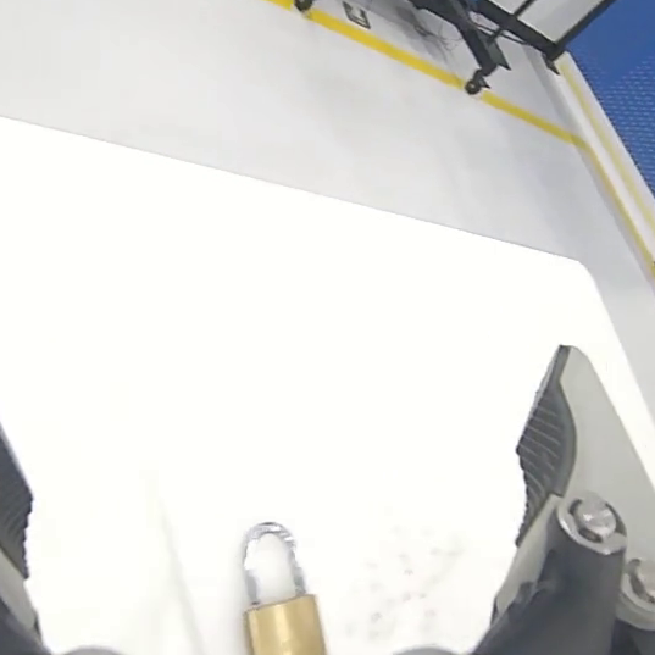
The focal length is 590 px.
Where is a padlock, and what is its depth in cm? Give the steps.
Position in the image: (287, 643)
Opposite edges: (249, 604), (310, 594)
Apparent size = sqrt((310 - 249)^2 + (604 - 594)^2) = 62 px
Physical size ≈ 3.3 cm
Depth = focal length * physical size / apparent size = 590 * 3.3 / 62 = 31.4 cm
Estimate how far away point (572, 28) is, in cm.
336.7
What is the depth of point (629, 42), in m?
3.083
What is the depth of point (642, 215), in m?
2.996
